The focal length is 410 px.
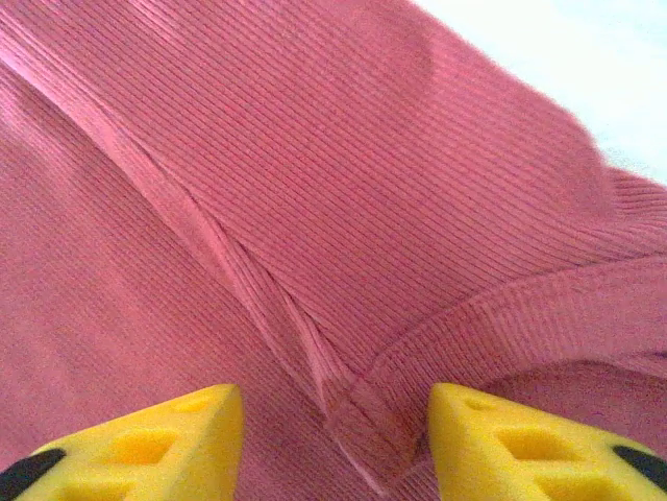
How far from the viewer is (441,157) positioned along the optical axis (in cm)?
9.5

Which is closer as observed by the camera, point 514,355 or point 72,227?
point 514,355

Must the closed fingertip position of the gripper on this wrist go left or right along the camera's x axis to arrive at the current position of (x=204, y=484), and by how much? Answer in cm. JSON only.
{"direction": "left", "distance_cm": 2.3}

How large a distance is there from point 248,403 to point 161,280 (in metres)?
0.04

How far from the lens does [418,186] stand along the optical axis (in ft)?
0.32

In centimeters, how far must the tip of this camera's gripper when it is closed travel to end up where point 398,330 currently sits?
2.3

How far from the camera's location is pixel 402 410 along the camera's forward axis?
9.9 cm

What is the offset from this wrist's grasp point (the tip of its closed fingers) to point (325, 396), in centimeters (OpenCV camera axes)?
(-0.2, 0.1, 0.9)

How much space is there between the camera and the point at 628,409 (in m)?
0.10

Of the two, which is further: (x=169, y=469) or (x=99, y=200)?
(x=99, y=200)

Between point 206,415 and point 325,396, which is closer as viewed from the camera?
point 206,415

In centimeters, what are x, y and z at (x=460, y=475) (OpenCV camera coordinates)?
(2.3, 4.0, 7.3)

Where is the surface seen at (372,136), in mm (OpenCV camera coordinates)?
(11, -28, 98)

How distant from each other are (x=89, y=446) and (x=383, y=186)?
7.7 cm

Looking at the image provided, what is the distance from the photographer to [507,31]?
97 millimetres

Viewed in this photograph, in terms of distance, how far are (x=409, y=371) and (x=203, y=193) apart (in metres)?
0.07

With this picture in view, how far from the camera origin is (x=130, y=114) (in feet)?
0.35

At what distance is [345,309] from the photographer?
3.94 inches

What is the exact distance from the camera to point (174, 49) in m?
0.10

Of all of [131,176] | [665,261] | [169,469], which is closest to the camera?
[169,469]

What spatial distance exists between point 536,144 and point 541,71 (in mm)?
19

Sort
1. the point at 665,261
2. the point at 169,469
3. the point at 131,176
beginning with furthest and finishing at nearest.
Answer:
the point at 131,176 > the point at 665,261 > the point at 169,469

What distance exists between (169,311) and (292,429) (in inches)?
1.81

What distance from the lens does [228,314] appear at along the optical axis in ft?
0.36

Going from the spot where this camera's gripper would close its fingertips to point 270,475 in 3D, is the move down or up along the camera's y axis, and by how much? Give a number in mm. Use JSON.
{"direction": "down", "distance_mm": 26}

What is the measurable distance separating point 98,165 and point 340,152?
0.07 m

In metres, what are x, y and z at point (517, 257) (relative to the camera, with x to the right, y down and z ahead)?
(0.043, 0.001, 0.093)
